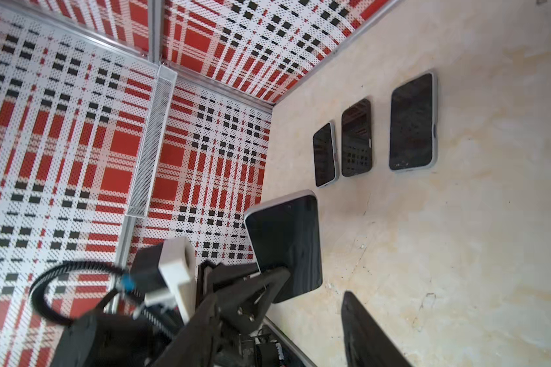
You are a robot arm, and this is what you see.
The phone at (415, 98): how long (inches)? about 5.8 in
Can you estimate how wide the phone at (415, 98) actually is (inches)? about 2.8 in
